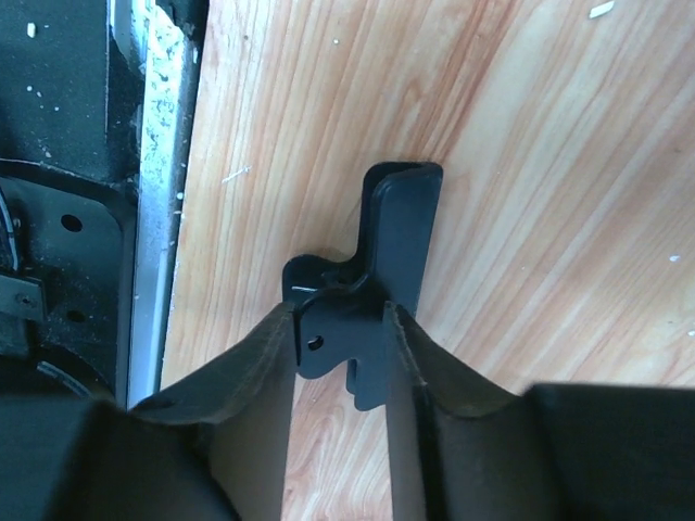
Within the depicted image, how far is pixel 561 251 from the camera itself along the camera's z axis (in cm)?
14.6

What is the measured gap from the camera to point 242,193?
5.48 inches

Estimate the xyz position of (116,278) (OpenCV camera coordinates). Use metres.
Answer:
(-0.076, 0.006, 0.151)

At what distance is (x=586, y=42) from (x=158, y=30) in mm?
103

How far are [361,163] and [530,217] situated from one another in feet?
0.174

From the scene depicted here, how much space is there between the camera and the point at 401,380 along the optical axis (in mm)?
85

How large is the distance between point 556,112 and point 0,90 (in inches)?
5.71

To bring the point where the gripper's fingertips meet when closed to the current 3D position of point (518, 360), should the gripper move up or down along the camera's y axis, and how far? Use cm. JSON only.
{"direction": "down", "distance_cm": 2.1}

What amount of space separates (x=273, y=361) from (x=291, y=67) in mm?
73

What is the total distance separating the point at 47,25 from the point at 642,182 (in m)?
0.160

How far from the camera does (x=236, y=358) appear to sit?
97mm

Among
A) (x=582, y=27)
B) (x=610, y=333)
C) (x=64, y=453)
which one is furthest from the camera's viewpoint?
(x=610, y=333)

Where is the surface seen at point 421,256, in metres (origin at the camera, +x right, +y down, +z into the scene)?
(0.023, -0.001, 0.144)

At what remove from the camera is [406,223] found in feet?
0.440

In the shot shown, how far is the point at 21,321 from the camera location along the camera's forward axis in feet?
0.540

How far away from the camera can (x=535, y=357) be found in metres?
0.175

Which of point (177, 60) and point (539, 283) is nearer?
point (177, 60)

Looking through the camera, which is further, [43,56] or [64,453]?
[43,56]

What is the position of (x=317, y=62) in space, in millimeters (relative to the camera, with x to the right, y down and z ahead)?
(-7, -49, 116)

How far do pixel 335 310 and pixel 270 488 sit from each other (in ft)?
0.195

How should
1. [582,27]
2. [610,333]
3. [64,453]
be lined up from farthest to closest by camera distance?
[610,333] > [582,27] > [64,453]

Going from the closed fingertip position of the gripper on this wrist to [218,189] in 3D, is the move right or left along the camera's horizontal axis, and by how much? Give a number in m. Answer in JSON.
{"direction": "left", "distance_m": 0.029}

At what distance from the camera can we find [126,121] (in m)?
0.126

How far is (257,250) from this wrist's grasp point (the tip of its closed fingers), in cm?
2.9

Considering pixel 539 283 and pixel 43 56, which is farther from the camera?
pixel 539 283

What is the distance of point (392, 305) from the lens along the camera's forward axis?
5.44 inches

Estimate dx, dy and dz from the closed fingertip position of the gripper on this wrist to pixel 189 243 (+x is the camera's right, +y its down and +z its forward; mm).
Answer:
(-43, -23, 2)
